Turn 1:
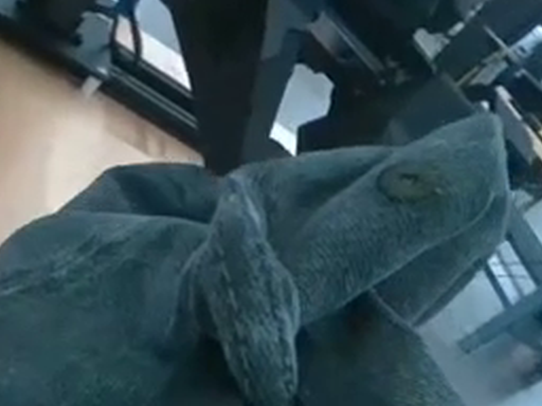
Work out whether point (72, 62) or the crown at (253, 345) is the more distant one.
point (72, 62)
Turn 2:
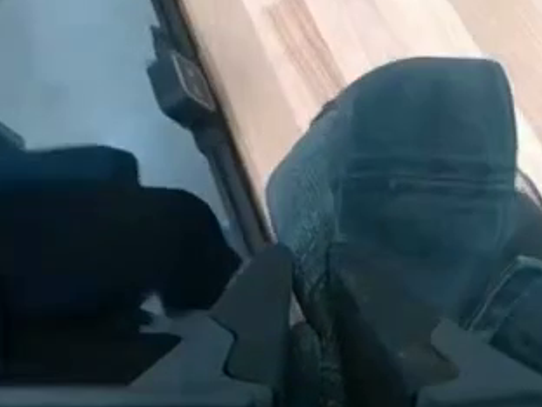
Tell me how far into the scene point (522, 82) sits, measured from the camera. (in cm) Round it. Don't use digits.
thirty-eight centimetres
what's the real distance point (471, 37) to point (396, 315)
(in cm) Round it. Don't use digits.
thirty-eight centimetres
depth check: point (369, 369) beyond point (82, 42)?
nope
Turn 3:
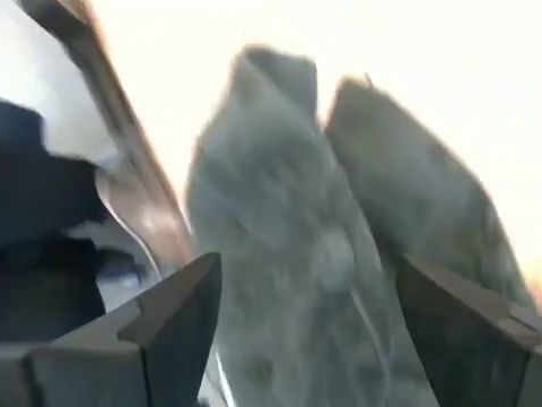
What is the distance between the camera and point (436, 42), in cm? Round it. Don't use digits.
thirty centimetres
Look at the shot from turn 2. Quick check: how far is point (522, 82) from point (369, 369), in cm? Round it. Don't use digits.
thirty-six centimetres
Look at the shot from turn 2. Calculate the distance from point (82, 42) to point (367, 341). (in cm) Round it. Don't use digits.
one hundred fifty-six centimetres
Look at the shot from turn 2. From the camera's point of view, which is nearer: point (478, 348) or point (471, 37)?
point (478, 348)
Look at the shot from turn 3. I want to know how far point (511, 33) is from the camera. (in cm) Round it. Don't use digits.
thirty centimetres
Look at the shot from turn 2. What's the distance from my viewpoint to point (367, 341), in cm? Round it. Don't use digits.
seven centimetres
